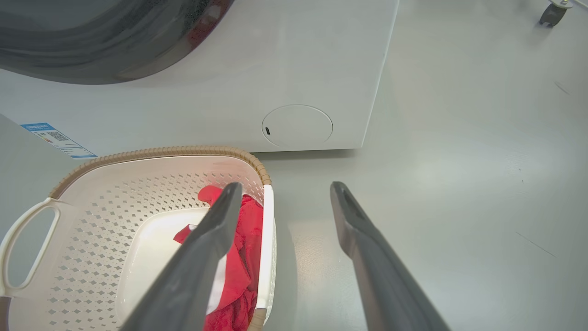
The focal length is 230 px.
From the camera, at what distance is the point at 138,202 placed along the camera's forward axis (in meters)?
0.368

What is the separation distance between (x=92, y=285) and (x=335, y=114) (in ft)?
1.396

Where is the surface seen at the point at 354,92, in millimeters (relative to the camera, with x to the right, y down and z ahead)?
(80, -120, 298)

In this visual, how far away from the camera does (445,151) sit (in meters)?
0.431

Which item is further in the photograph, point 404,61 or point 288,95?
point 404,61

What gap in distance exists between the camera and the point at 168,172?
326 millimetres

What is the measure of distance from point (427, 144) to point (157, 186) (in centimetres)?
49.3

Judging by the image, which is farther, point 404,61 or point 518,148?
point 404,61

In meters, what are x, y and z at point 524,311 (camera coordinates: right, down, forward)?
(0.310, 0.171, 0.286)

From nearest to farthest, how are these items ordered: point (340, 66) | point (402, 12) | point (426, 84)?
1. point (340, 66)
2. point (426, 84)
3. point (402, 12)

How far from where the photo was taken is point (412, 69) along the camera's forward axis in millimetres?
564

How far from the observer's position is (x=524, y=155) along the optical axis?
406 mm

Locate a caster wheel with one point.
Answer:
[551, 12]

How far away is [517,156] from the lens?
406 millimetres

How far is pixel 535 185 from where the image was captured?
0.374 metres

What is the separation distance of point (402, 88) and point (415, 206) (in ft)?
1.004

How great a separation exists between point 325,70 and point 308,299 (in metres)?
0.308

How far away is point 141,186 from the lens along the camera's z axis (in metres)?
0.347
